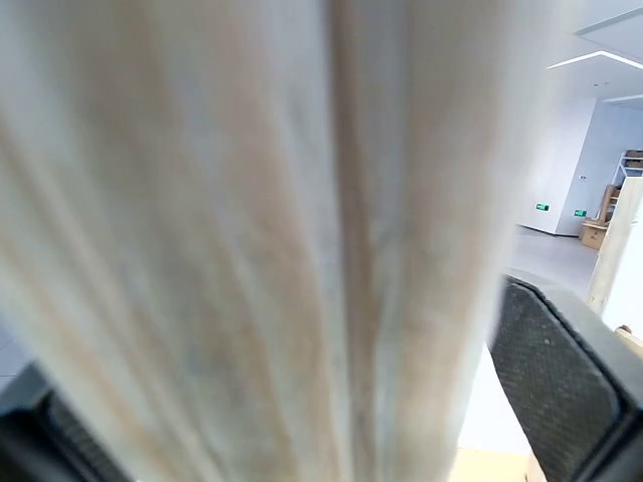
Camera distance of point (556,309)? 6.1 centimeters
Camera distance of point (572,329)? 5.7 centimeters
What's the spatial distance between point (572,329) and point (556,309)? 0.5 centimeters
